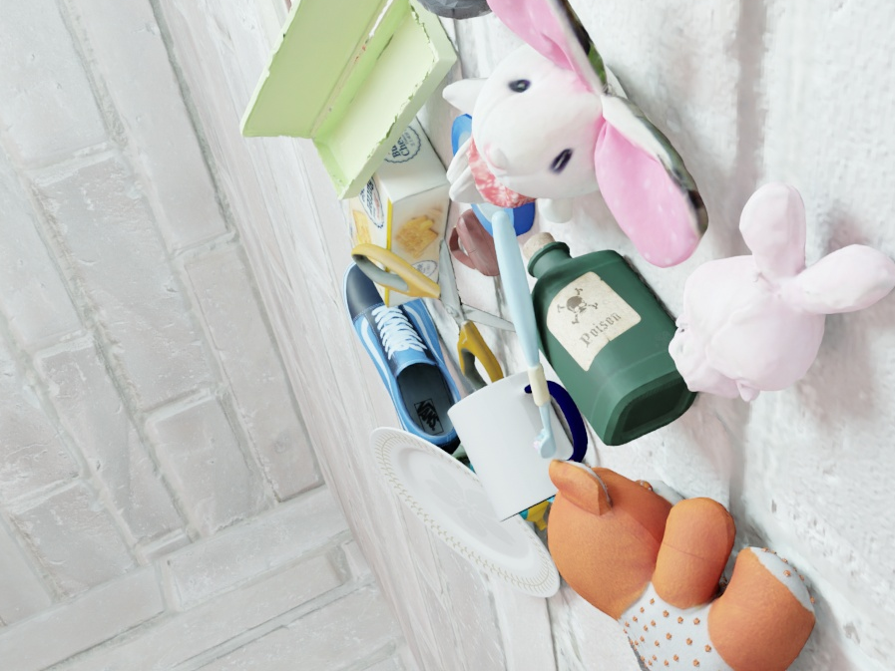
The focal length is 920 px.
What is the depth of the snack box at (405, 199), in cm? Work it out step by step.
Edges: (417, 120), (393, 252)
Actual size across the line of sight ≈ 12.6 cm
Size in the image = √((417 − 393)² + (252 − 120)²) = 134 px
Depth = focal length × actual size ÷ size in the image = 920 × 12.6 ÷ 134 = 86.5 cm
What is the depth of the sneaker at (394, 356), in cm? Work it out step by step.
Edges: (354, 263), (447, 451)
Actual size across the line of sight ≈ 21.9 cm
Size in the image = √((447 − 354)² + (451 − 263)²) = 210 px
Depth = focal length × actual size ÷ size in the image = 920 × 21.9 ÷ 210 = 95.9 cm
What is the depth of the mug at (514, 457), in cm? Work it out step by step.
Edges: (488, 384), (548, 501)
Actual size across the line of sight ≈ 10.4 cm
Size in the image = √((548 − 488)² + (501 − 384)²) = 131 px
Depth = focal length × actual size ÷ size in the image = 920 × 10.4 ÷ 131 = 73.0 cm
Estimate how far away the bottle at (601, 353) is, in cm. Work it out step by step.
Edges: (540, 233), (667, 425)
Actual size across the line of sight ≈ 13.2 cm
Size in the image = √((667 − 540)² + (425 − 233)²) = 230 px
Depth = focal length × actual size ÷ size in the image = 920 × 13.2 ÷ 230 = 52.8 cm
